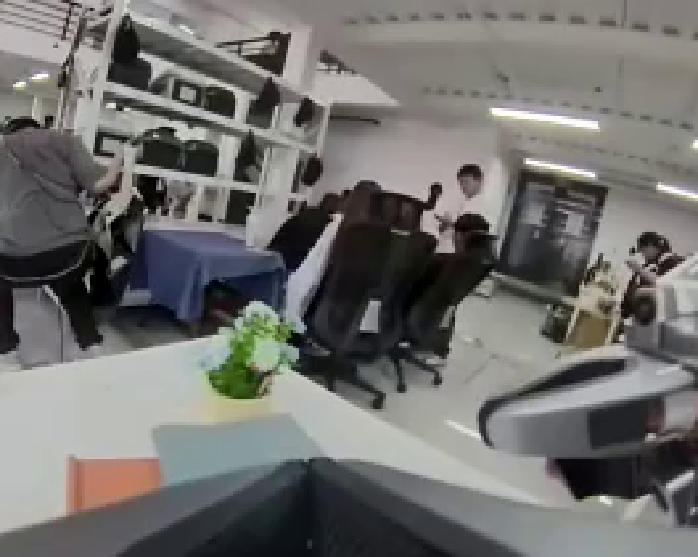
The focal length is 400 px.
The depth offset of point (598, 230) relative to point (339, 51) is 4 feet.
